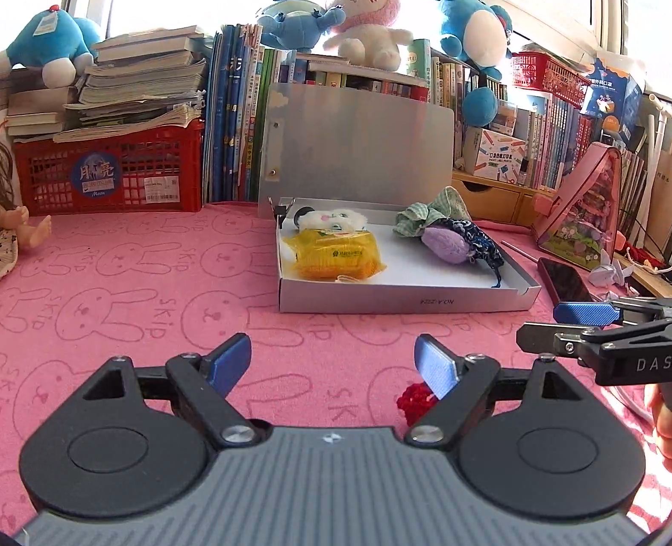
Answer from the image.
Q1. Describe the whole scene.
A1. A gripper with blue-padded jaws reaches over a table covered in a pink cloth with a bunny pattern. An open, shallow grey box on the table holds a yellow packet and several soft items. Behind it are rows of books, a red plastic basket and plush toys, and part of another gripper shows at the right.

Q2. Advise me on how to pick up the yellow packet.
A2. Grip it gently around the middle and lift it straight up so the crinkly wrapper doesn't tear.

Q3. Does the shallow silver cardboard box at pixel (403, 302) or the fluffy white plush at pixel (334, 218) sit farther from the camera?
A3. The fluffy white plush.

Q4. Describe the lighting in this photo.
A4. Bright daylight from windows behind

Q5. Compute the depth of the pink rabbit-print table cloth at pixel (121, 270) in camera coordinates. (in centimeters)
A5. Around 29.7 centimetres.

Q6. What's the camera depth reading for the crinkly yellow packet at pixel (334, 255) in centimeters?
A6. Around 31.4 centimetres.

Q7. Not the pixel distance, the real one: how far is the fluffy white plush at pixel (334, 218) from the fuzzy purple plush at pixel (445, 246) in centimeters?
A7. Around 14.2 centimetres.

